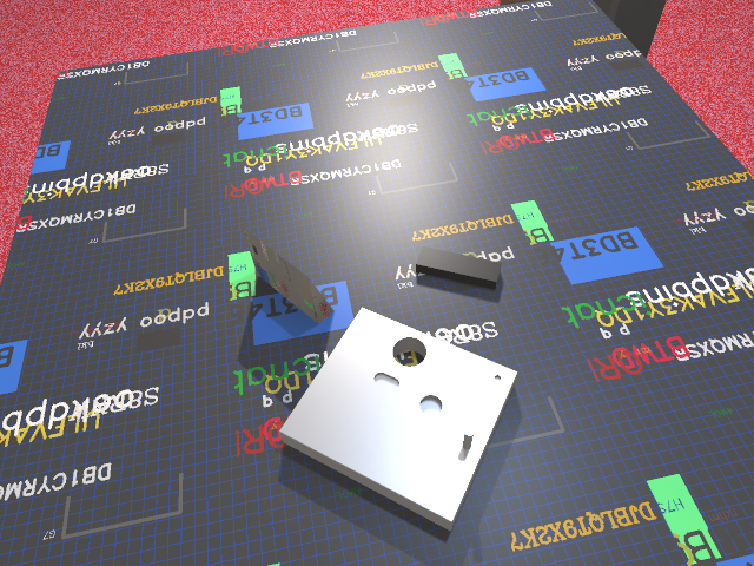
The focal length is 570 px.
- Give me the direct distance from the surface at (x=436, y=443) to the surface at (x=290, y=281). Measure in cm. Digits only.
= 19.1
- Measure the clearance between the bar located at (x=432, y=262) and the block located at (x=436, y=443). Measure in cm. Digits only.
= 7.3
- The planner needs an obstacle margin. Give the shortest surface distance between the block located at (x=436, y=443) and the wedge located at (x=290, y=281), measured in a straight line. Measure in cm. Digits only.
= 3.0
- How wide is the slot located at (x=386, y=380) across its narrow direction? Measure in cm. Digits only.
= 1.1
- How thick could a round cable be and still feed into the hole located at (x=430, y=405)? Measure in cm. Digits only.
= 1.8
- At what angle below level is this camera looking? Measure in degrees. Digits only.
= 52
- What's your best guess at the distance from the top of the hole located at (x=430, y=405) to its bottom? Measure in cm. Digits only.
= 0.6
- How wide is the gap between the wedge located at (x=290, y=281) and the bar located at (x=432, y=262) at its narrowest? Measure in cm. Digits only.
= 9.0
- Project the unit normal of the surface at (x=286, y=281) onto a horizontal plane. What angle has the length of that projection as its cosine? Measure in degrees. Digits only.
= 0
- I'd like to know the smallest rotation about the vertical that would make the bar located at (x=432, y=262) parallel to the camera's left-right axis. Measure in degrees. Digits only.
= 18
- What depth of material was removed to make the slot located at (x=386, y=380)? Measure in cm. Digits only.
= 0.3
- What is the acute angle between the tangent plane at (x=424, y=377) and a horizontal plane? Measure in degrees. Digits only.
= 0
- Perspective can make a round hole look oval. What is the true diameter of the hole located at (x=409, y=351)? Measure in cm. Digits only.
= 2.8
